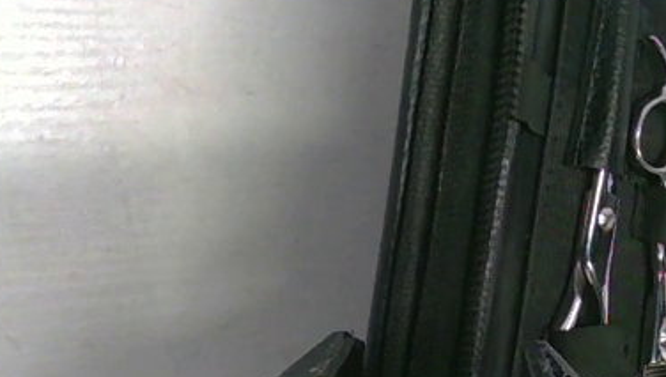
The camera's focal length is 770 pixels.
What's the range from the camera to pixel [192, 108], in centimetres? I'd estimate 18.5 cm.
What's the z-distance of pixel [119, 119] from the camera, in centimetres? That's 17.9 cm.
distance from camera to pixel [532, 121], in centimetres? Around 21.8 cm.
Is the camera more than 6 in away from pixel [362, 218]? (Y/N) Y
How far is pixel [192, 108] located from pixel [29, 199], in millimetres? Straight line: 39 mm.
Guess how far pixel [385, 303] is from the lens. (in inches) I'd estimate 5.3 in.
